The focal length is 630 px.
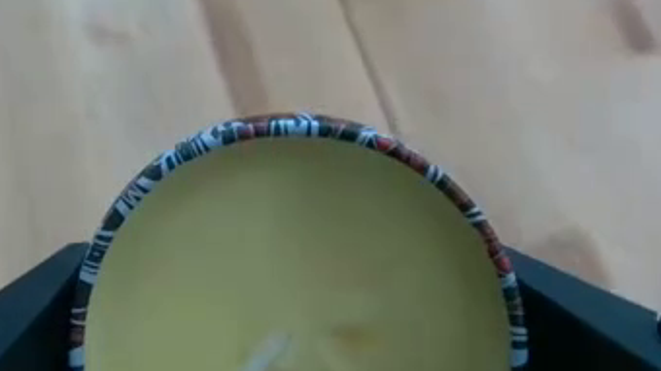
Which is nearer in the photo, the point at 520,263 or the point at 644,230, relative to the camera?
the point at 520,263

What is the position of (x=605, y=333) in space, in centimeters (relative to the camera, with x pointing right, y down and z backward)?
(3.1, 1.7, -7.9)

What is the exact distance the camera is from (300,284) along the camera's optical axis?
88 millimetres

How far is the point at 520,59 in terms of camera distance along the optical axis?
207 millimetres

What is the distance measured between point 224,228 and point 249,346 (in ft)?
0.06

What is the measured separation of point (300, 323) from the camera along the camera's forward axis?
3.51 inches

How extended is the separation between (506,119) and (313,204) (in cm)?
13.0

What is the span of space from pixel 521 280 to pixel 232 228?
1.62 inches

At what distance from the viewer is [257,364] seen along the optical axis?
0.294ft

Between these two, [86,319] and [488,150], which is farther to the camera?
[488,150]

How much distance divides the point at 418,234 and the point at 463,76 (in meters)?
0.13

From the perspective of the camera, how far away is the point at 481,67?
20.6 centimetres

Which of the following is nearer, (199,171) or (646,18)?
(199,171)

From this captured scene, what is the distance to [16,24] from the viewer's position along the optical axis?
0.651ft

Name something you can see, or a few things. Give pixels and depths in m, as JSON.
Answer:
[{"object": "low round cup", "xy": [294, 319], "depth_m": 0.089}]

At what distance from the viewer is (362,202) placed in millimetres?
88

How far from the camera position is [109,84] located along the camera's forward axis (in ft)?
0.65

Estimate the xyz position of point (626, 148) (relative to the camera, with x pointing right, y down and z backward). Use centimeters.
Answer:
(8.7, -1.1, -20.3)
